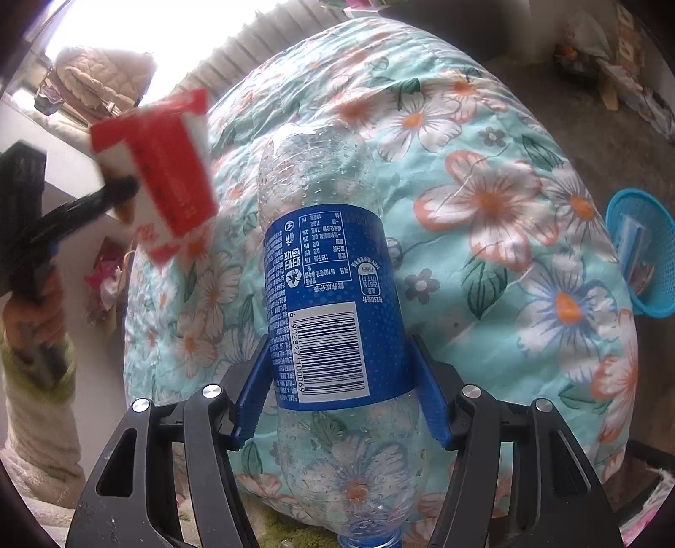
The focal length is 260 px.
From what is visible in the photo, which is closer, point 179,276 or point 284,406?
point 284,406

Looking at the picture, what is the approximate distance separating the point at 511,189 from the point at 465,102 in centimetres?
8.5

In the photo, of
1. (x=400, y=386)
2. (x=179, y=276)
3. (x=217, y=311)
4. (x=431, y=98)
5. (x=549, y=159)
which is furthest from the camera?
(x=179, y=276)

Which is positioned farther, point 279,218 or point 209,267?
point 209,267

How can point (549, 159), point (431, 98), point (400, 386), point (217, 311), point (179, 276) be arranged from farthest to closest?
1. point (179, 276)
2. point (217, 311)
3. point (431, 98)
4. point (549, 159)
5. point (400, 386)

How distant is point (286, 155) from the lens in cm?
12.9

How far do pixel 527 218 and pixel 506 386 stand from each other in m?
0.092

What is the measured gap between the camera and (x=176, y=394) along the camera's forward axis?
0.682 feet

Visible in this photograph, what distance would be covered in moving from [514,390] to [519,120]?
0.581 ft

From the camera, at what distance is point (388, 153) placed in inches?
6.70

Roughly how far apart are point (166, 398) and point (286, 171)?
263 mm

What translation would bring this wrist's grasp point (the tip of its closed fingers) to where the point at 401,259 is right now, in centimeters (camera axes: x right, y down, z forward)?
(3.2, -4.7, 1.8)

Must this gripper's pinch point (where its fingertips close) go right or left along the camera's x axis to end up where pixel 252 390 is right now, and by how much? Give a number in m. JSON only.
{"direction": "left", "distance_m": 0.033}

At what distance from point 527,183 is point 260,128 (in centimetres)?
30.0

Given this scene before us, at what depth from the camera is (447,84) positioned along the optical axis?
158 mm

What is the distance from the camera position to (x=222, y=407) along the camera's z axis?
70 mm

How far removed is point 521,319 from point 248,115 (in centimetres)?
39.1

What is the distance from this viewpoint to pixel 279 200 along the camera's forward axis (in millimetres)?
120

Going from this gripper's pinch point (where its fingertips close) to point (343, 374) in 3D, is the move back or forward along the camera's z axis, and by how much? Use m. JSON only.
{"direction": "back", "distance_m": 0.042}

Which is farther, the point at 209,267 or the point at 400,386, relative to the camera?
the point at 209,267

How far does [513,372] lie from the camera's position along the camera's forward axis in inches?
4.13

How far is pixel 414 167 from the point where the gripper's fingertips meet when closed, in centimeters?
12.2

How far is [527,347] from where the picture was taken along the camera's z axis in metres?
0.104

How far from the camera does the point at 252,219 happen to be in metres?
0.225

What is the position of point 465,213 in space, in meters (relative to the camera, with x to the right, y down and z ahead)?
(0.070, -0.037, 0.134)

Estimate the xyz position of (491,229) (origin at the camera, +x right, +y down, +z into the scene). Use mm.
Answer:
(81, -27, 125)

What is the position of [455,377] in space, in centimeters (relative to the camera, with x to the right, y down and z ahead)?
(4.1, 3.6, 8.3)
